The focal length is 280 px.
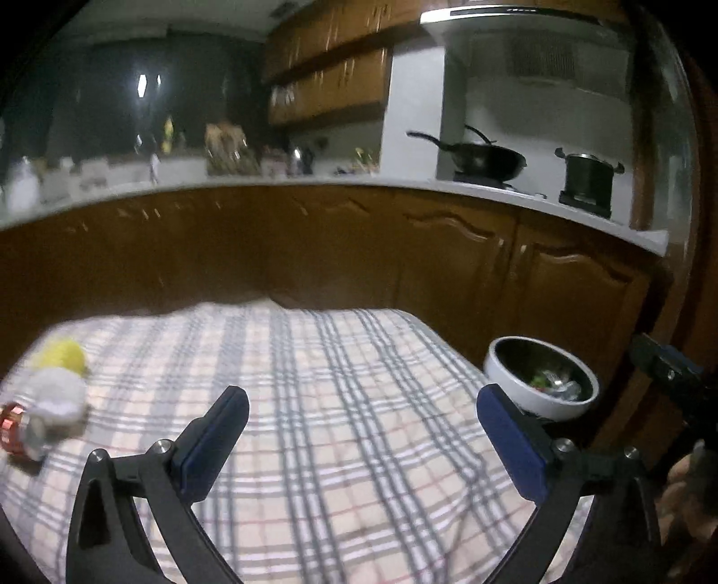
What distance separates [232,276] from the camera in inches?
54.91

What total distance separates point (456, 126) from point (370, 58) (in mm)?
671

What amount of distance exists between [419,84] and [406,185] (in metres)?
0.70

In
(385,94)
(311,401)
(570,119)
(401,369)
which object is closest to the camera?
(311,401)

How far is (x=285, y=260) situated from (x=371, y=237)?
67.9cm

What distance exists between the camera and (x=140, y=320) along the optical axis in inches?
15.95

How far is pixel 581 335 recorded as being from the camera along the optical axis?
58.0 centimetres

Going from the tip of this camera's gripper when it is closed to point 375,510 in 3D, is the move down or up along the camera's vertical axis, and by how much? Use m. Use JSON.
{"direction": "down", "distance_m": 0.130}

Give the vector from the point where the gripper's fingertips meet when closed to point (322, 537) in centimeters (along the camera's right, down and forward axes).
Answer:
(-2.9, 13.8, 2.0)

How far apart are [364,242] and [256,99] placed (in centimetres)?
160.9

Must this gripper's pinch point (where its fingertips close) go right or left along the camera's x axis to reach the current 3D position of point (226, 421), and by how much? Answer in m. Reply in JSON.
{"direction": "left", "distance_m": 0.045}

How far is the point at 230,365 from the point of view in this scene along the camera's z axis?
33.7 centimetres

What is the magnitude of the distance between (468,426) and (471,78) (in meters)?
1.65

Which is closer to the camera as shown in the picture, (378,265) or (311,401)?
(311,401)

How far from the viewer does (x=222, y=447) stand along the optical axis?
0.239 feet

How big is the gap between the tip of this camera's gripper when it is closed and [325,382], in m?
0.22

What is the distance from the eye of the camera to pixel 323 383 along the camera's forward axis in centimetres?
33.0

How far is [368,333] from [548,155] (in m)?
1.24

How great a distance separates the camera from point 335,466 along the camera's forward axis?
21.9cm

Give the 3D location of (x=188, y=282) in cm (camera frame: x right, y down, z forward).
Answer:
(-87.3, -9.2, 121.9)

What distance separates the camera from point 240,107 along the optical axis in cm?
155.9

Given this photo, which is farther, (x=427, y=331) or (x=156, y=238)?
(x=156, y=238)

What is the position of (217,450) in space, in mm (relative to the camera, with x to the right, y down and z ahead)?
(-45, 46, 70)

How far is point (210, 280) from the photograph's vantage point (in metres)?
1.30

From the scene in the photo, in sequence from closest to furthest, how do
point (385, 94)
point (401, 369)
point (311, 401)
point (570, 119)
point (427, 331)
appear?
point (311, 401) → point (401, 369) → point (427, 331) → point (570, 119) → point (385, 94)

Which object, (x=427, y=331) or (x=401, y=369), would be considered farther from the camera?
(x=427, y=331)

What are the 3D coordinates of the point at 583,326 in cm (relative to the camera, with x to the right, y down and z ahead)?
(58.5, 6.8, 57.3)
